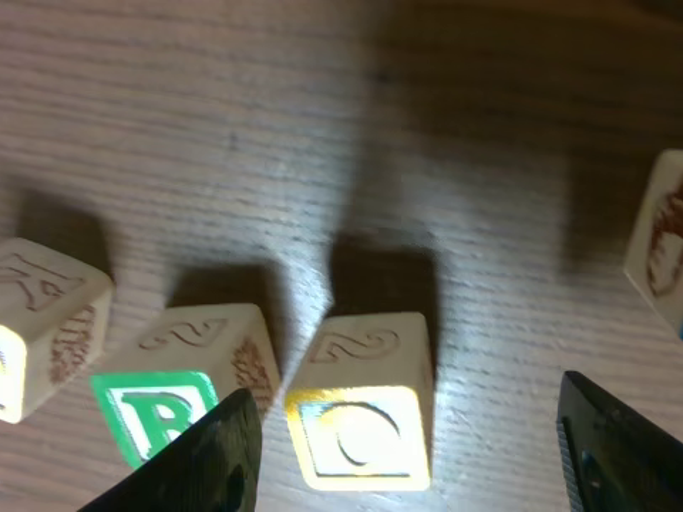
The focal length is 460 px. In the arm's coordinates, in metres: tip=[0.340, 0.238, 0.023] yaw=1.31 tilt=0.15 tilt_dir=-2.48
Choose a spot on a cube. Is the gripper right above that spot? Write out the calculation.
Cube: pixel (26, 296)
Going straight down, the gripper lands at: (397, 417)
Error right in the image ≈ -0.090 m
Error up in the image ≈ 0.018 m
Image right, in the arm's axes = (cos(yaw), sin(yaw)) = (cos(1.31), sin(1.31)) = (0.258, 0.966)
Image up, in the arm's axes = (-sin(yaw), cos(yaw)) = (-0.966, 0.258)
Move = error right × image right + error up × image up = -0.090 × (0.258, 0.966) + 0.018 × (-0.966, 0.258) = (-0.041, -0.082) m
Target = tip + move = (0.340, 0.238) + (-0.041, -0.082) = (0.299, 0.156) m
Distance to move = √((-0.041)² + (-0.082)²) = 0.092 m
Lined up (within 0.02 m)? 0.092 ≥ 0.02, so no
